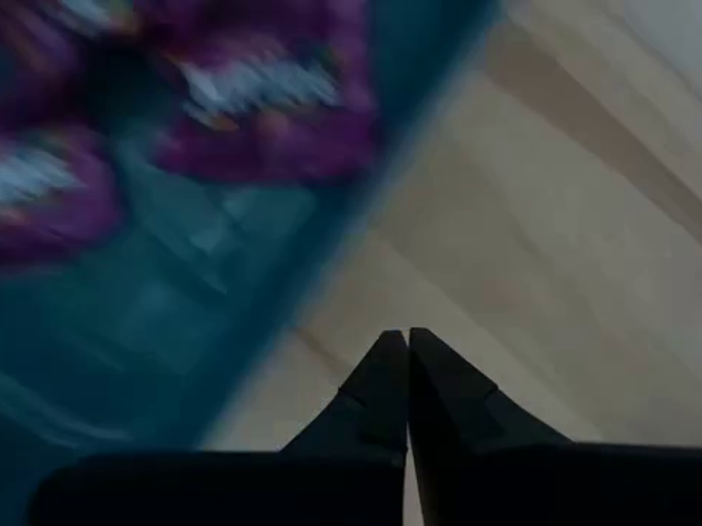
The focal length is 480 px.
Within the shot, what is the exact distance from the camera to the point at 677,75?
0.572 feet

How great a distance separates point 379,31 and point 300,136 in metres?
0.048

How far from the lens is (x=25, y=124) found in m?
0.160

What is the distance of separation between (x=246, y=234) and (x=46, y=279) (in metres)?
0.077

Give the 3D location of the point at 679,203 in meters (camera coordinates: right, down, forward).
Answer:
(0.123, -0.022, 0.178)

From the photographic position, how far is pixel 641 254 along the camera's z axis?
17.9 cm

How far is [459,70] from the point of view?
17.4cm

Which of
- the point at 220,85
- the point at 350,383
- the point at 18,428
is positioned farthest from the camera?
the point at 18,428

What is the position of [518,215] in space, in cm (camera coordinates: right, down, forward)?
(6.3, -1.8, 17.8)

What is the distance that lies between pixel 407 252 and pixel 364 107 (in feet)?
0.178

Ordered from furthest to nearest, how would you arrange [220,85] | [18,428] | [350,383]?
[18,428] → [220,85] → [350,383]

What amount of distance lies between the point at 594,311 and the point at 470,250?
2.11 inches

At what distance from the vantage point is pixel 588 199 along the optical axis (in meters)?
0.178

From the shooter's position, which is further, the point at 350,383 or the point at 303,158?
the point at 303,158

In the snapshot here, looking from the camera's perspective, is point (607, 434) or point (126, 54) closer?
point (126, 54)

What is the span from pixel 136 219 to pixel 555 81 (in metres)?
0.161

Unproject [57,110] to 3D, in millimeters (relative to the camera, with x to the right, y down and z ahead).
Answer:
(-101, -52, 161)

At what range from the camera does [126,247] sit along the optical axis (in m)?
0.172

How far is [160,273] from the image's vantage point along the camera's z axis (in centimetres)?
17.5

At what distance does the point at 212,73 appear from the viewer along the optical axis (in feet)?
0.512

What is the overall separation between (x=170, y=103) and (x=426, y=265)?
4.23 inches

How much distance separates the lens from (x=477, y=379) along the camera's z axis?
77mm
